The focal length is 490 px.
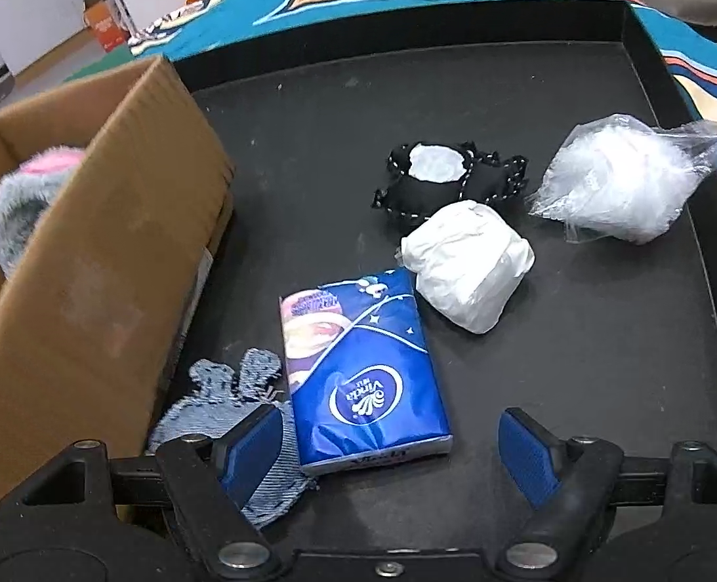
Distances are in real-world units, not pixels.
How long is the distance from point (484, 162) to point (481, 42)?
5.30 inches

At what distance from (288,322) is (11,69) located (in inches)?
115.00

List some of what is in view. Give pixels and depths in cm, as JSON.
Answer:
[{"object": "black tray", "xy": [697, 232], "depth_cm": 18.2}, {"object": "blue tissue pack", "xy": [364, 368], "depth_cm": 16.5}]

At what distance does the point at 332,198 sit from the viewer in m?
0.248

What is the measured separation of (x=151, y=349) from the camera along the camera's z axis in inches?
7.11

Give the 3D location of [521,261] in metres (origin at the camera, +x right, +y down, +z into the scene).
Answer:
(0.061, -0.011, 0.176)

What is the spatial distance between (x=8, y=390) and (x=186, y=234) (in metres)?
0.106

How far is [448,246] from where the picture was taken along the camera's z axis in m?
0.178

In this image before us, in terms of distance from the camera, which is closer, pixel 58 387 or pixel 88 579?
pixel 88 579

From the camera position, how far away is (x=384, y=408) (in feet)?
0.512

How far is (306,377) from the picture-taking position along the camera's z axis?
16.7 centimetres

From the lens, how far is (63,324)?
14.0 cm

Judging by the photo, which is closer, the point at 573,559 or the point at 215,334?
the point at 573,559

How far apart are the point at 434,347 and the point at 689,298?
0.111m

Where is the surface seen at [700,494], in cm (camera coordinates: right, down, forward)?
(6.4, 3.9, 7.0)

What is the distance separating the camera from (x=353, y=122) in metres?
0.279

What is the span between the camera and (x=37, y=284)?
5.12 inches
